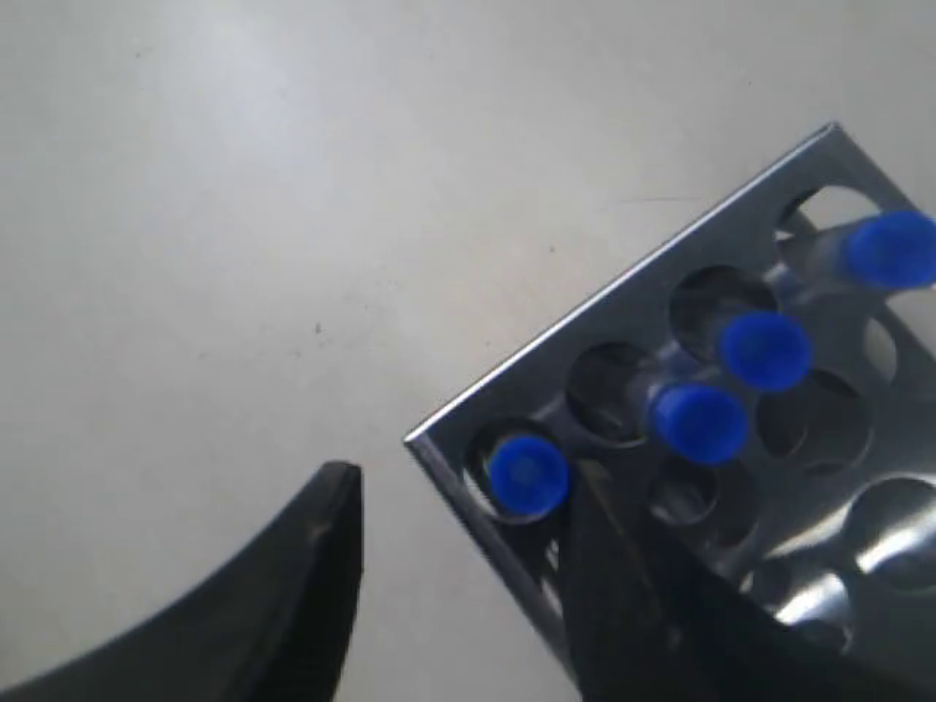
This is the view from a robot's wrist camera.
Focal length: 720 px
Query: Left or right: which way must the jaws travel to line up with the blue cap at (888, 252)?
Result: right
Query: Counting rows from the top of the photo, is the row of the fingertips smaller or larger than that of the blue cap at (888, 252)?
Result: larger
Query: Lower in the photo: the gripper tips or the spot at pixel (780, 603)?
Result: the spot at pixel (780, 603)
